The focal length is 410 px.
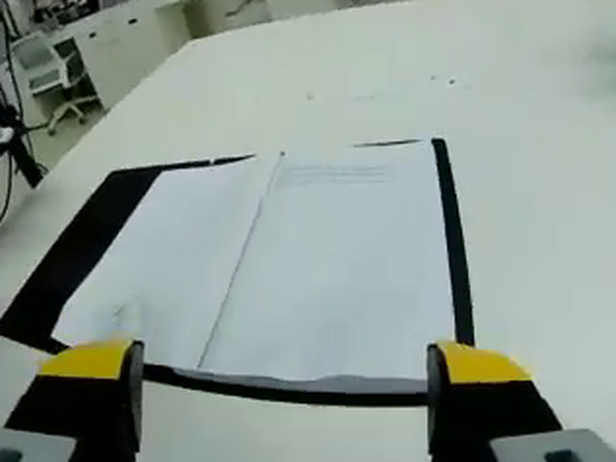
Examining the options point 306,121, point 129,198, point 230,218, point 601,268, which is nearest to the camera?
point 601,268

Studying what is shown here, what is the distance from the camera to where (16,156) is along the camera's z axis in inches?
25.90

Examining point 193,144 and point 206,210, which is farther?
point 193,144

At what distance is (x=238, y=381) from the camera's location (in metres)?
0.290

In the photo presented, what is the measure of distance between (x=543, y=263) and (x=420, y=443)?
0.594ft

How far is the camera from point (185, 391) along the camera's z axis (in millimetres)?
294

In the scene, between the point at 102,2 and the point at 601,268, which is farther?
the point at 102,2

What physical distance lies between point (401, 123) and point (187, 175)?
291 millimetres

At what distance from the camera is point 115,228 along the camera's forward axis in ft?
1.554

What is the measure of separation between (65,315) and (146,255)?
4.45 inches

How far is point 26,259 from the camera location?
464 mm

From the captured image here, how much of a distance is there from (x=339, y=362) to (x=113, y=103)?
2.991 meters

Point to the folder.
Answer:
(300, 251)

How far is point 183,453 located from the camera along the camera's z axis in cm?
25.4

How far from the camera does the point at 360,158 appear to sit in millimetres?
457

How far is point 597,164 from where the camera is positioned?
1.219 ft

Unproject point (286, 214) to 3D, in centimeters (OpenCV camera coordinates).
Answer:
(-2.1, -1.7, 41.4)

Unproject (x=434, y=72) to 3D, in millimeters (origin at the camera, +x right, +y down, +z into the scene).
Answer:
(210, -251, 612)
